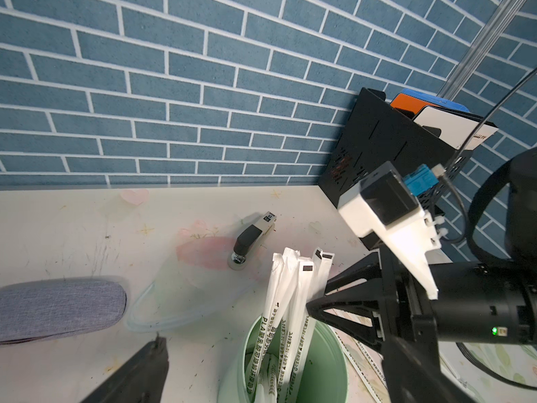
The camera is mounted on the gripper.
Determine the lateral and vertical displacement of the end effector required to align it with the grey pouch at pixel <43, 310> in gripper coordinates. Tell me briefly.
Move 28.2 centimetres to the left and 13.7 centimetres down.
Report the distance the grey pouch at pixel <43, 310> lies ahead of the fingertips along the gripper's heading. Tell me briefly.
Around 13.8 centimetres forward.
